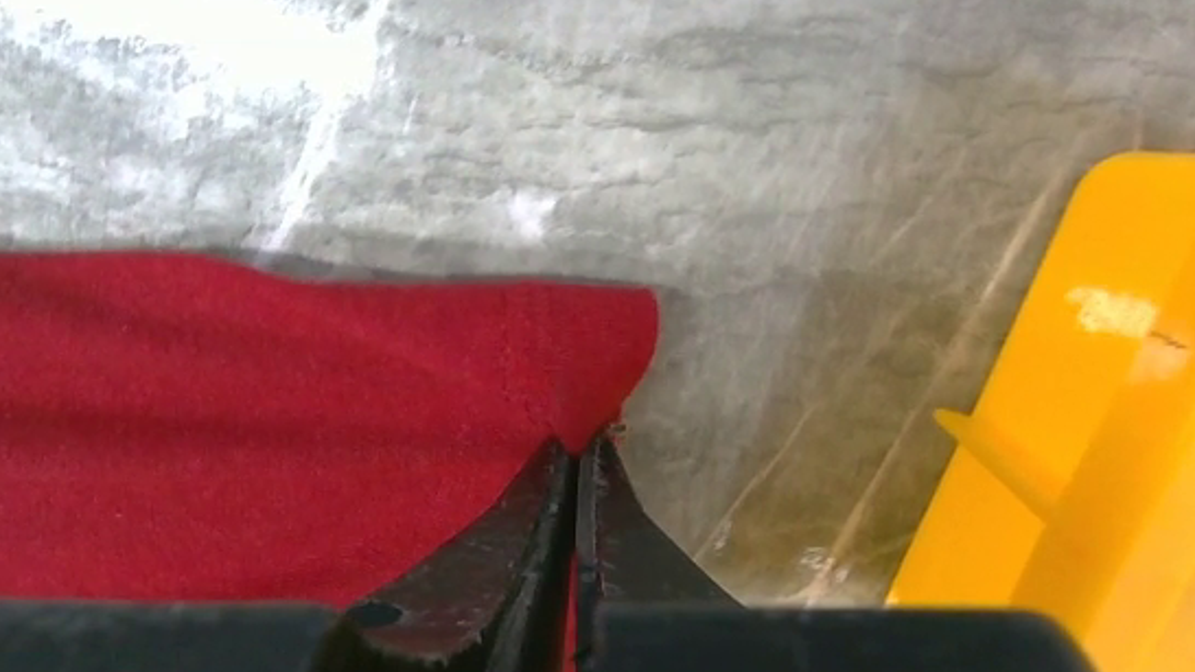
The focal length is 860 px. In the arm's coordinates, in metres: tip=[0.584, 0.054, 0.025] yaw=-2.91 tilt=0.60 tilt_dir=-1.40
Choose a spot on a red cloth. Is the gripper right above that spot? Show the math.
Red cloth: pixel (125, 425)
Going straight down, the gripper lands at: (577, 443)
Gap right in the image ~ -0.080 m
Gap up in the image ~ 0.005 m
Image right, in the arm's axes = (cos(yaw), sin(yaw)) = (cos(-2.91), sin(-2.91)) = (-0.973, -0.230)
Image up, in the arm's axes = (-sin(yaw), cos(yaw)) = (0.230, -0.973)
Move = gap right * image right + gap up * image up = -0.080 * (-0.973, -0.230) + 0.005 * (0.230, -0.973) = (0.079, 0.014) m
New position = tip + move = (0.584, 0.054) + (0.079, 0.014) = (0.663, 0.068) m
Distance to move = sqrt(0.079**2 + 0.014**2) = 0.080 m
Lined up (within 0.02 m)? 0.080 >= 0.02, so no
